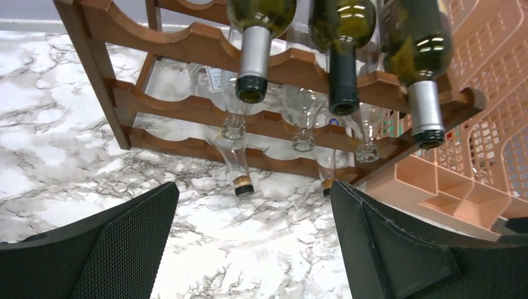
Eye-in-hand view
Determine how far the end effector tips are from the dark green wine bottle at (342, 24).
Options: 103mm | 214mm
214mm
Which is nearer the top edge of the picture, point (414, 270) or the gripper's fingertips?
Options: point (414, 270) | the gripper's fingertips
the gripper's fingertips
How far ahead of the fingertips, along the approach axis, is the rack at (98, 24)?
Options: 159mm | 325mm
159mm
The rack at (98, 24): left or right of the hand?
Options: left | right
left
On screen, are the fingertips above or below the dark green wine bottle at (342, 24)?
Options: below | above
below
